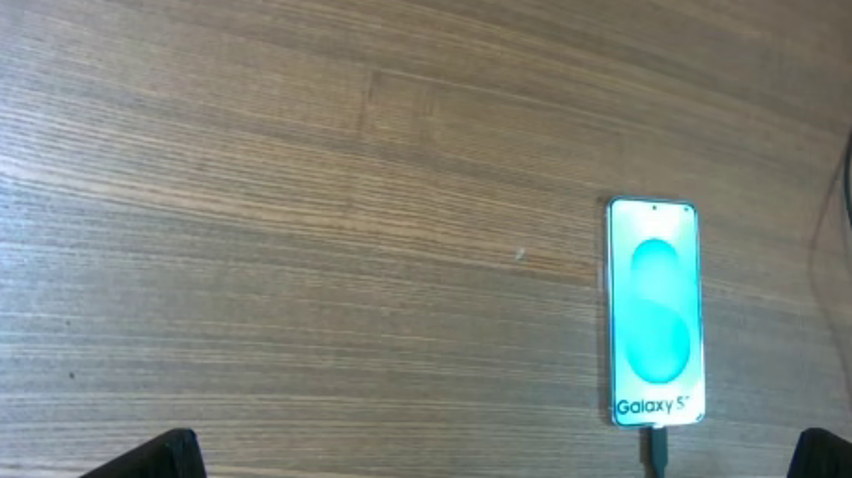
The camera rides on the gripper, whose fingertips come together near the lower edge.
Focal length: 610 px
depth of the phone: 39.3 cm
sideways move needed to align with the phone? Right 10.0 cm
